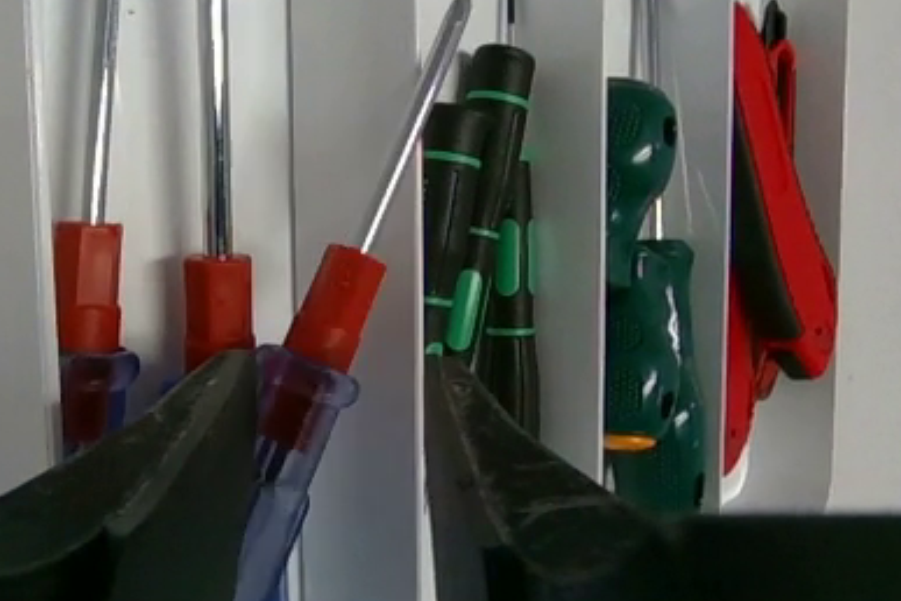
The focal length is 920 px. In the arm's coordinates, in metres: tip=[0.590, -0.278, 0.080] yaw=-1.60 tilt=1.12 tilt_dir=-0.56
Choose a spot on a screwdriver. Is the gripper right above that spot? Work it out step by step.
Screwdriver: pixel (98, 369)
Going straight down, the gripper lands at: (311, 372)
Error right in the image ≈ -0.021 m
Error up in the image ≈ 0.000 m
Image right, in the arm's axes = (cos(yaw), sin(yaw)) = (cos(-1.60), sin(-1.60)) = (-0.029, -1.000)
Image up, in the arm's axes = (-sin(yaw), cos(yaw)) = (1.000, -0.029)
Move = error right × image right + error up × image up = -0.021 × (-0.029, -1.000) + 0.000 × (1.000, -0.029) = (0.001, 0.021) m
Target = tip + move = (0.590, -0.278) + (0.001, 0.021) = (0.591, -0.257) m
Distance to move = √(0.001² + 0.021²) = 0.021 m
Lined up (within 0.02 m)? 0.021 ≥ 0.02, so no
